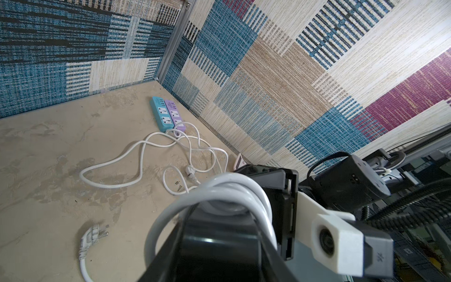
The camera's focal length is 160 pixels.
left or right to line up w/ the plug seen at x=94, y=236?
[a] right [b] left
[b]
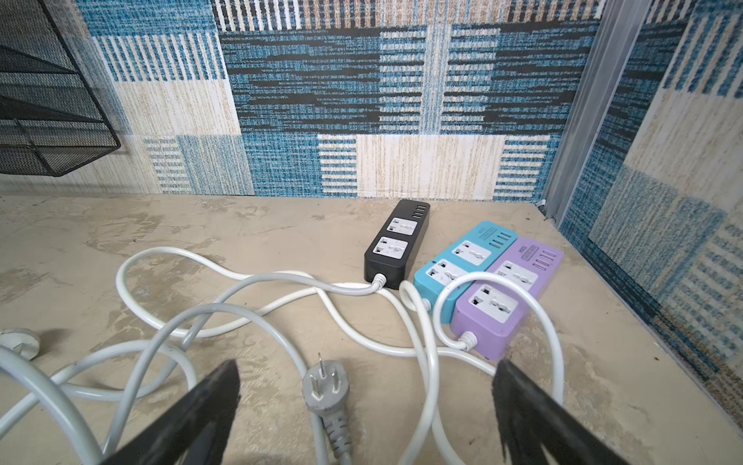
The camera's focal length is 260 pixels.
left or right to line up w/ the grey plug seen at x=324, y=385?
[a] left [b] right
[a]
